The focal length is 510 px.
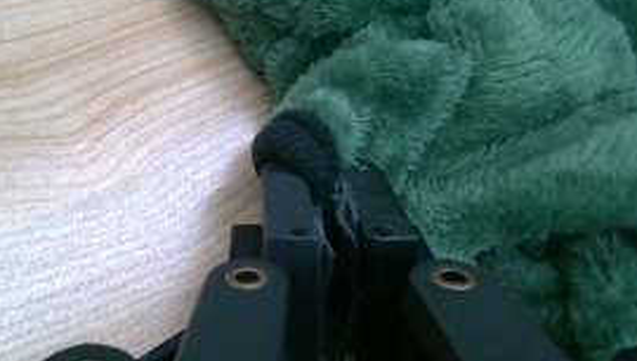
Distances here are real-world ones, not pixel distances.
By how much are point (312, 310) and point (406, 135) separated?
4.5cm

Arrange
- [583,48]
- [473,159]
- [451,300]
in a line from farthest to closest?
[583,48] → [473,159] → [451,300]

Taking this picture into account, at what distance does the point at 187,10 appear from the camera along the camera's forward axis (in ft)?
0.42

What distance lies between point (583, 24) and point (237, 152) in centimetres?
9.3

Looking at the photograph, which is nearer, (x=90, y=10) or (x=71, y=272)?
(x=71, y=272)

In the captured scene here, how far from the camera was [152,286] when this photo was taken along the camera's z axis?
0.323 ft

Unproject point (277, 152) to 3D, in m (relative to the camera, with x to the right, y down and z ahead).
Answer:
(-0.008, -0.005, 0.092)

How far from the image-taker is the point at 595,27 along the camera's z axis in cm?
13.8

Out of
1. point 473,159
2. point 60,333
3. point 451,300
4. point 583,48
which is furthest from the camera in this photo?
point 583,48

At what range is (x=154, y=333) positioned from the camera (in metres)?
0.10

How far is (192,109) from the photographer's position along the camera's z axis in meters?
0.12

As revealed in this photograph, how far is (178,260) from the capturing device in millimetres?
102

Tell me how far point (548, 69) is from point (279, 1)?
66mm

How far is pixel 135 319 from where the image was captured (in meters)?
0.10

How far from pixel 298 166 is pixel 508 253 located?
0.06 m

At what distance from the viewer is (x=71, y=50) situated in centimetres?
10.9

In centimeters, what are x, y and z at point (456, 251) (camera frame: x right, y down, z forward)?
(2.8, 1.5, 11.0)

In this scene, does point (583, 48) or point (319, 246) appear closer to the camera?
point (319, 246)

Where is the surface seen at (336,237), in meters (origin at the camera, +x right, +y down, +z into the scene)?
(0.003, 0.009, 0.084)

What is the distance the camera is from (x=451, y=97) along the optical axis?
106 millimetres

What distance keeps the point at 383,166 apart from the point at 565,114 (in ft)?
0.18

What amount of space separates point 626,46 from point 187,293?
0.13 m
